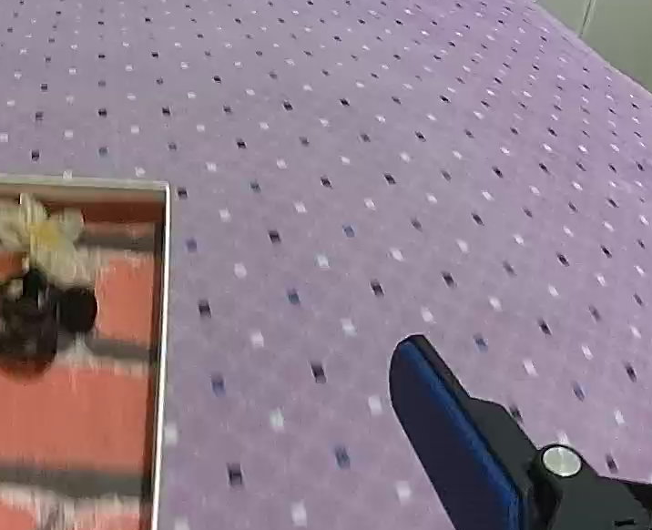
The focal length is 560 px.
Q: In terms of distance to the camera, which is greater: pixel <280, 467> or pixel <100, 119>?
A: Pixel <100, 119> lies farther out.
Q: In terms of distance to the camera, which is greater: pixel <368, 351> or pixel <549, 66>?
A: Pixel <549, 66> lies farther out.
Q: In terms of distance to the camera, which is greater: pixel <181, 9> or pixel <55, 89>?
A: Pixel <181, 9> lies farther out.
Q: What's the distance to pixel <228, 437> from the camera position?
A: Roughly 0.265 metres from the viewpoint.
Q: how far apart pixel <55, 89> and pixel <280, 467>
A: It comes to 0.379 metres.
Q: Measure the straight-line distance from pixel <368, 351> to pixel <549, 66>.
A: The distance is about 0.549 metres.
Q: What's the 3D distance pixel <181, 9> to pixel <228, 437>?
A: Looks like 0.538 metres.
